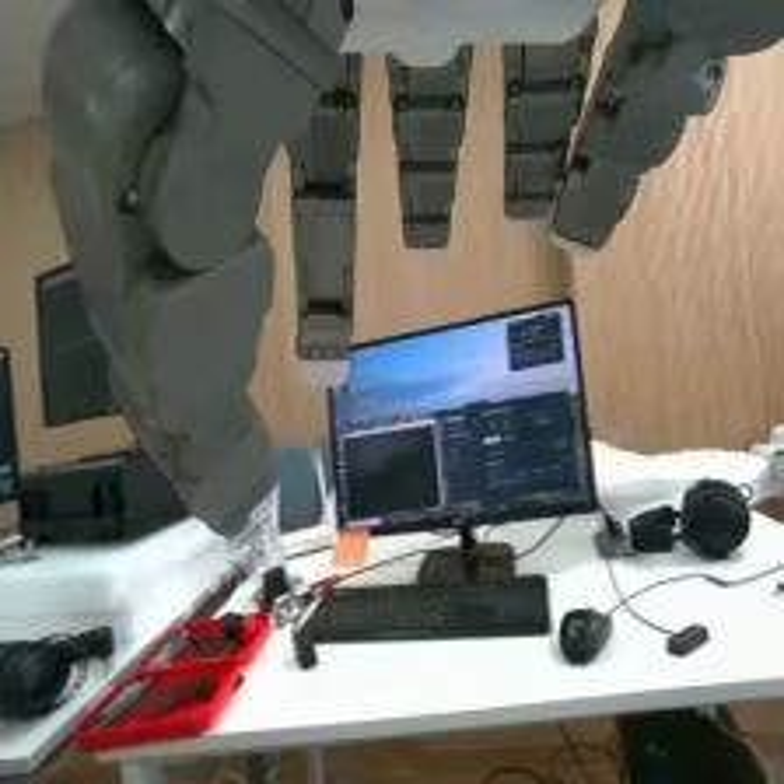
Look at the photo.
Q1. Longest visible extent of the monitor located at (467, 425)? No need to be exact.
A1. Roughly 54 centimetres.

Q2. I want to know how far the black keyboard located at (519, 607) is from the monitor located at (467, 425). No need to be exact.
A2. Roughly 31 centimetres.

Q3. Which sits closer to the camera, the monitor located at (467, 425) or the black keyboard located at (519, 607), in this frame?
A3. The black keyboard.

